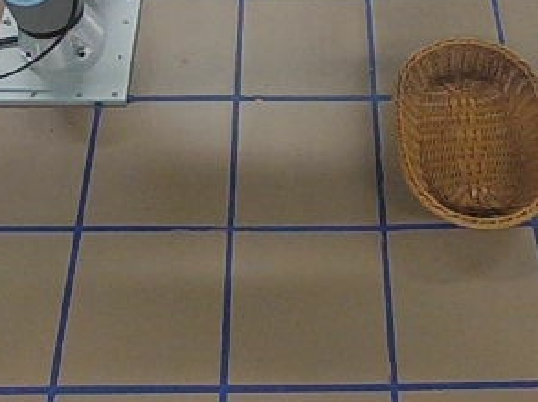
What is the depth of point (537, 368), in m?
0.955
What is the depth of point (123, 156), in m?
1.128
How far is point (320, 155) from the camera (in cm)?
112.5
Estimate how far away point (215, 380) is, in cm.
95.3
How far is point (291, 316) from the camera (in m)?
0.995
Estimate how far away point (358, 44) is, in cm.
123.4
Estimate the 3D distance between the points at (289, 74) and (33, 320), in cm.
57.3
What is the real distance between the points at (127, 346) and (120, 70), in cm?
47.9
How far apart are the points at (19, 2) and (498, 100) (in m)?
0.796
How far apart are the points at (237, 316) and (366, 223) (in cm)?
24.5
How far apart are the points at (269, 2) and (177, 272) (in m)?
0.546
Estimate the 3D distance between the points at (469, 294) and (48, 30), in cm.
78.9
